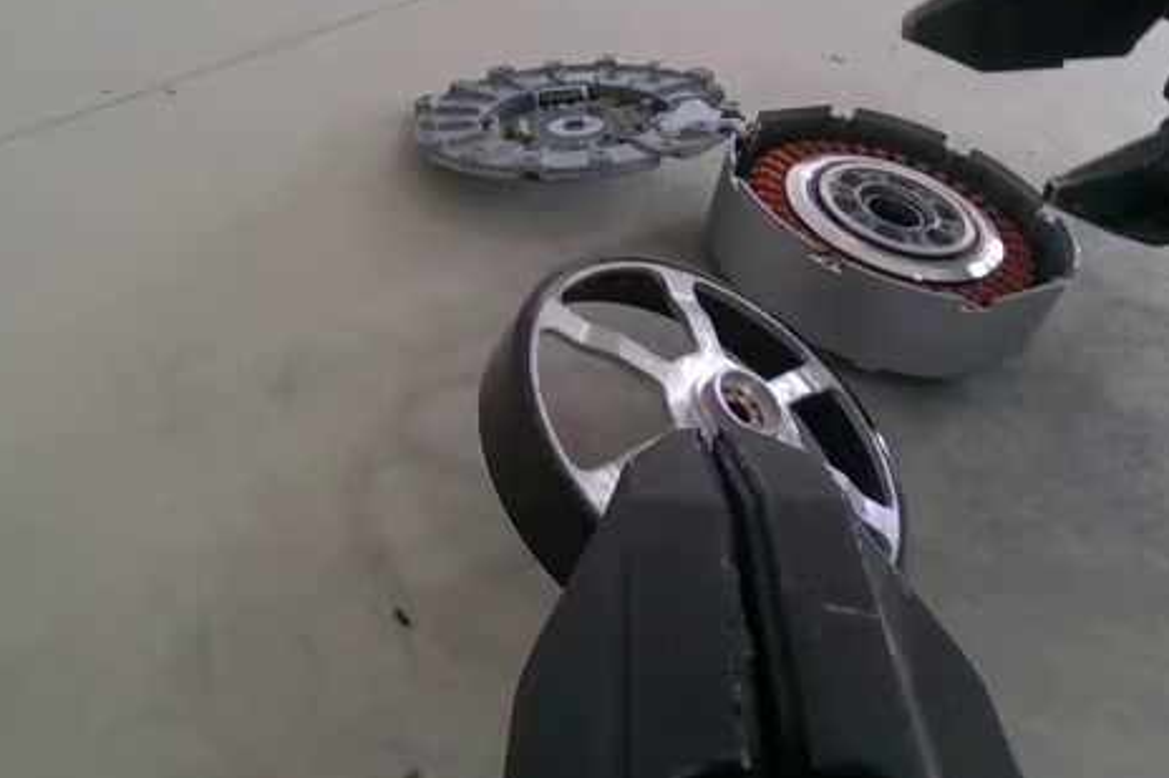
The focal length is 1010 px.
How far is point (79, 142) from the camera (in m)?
0.24
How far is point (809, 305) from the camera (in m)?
0.24
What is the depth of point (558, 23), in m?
0.36
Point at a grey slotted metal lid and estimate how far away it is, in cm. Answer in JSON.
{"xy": [595, 119], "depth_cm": 28.5}
